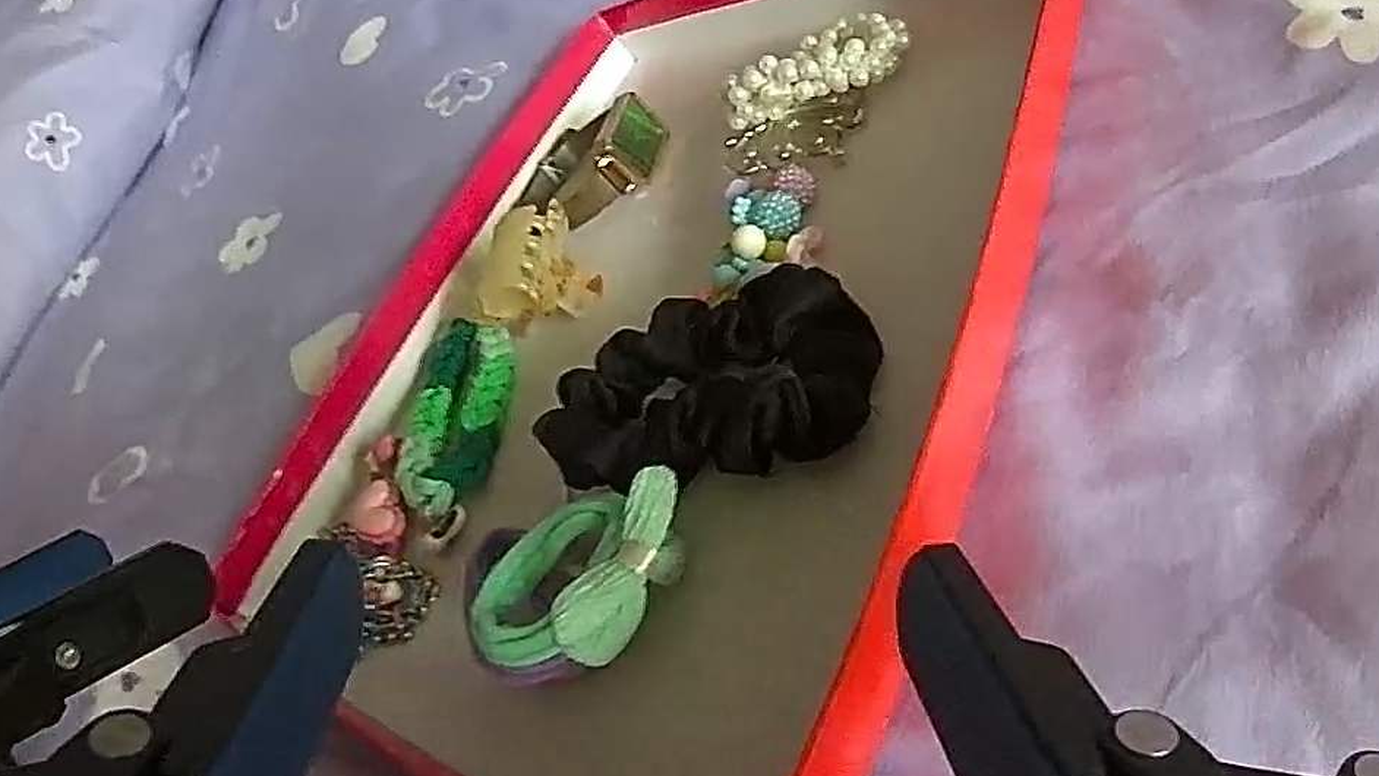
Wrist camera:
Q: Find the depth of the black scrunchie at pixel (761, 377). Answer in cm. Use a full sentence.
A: From the look of it, the black scrunchie at pixel (761, 377) is 18.8 centimetres from the camera.
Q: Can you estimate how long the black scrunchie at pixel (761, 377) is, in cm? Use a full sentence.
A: Lengthwise, the black scrunchie at pixel (761, 377) comes in at around 8.6 centimetres.
